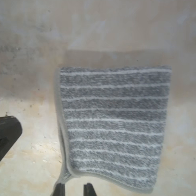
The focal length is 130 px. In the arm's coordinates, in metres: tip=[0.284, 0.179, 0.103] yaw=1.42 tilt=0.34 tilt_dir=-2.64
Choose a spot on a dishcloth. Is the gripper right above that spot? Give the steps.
Dishcloth: at (113, 125)
Where the gripper would land: (91, 138)
Gap right in the image ≈ 0.025 m
Gap up in the image ≈ 0.018 m
Image right, in the arm's axes = (cos(yaw), sin(yaw)) = (cos(1.42), sin(1.42)) = (0.150, 0.989)
Image up, in the arm's axes = (-sin(yaw), cos(yaw)) = (-0.989, 0.150)
Move = gap right × image right + gap up × image up = 0.025 × (0.150, 0.989) + 0.018 × (-0.989, 0.150) = (-0.014, 0.027) m
Goal = tip + move = (0.284, 0.179) + (-0.014, 0.027) = (0.270, 0.206) m
Length of the move = √((-0.014)² + 0.027²) = 0.030 m
Lined up (within 0.02 m)? 0.030 ≥ 0.02, so no
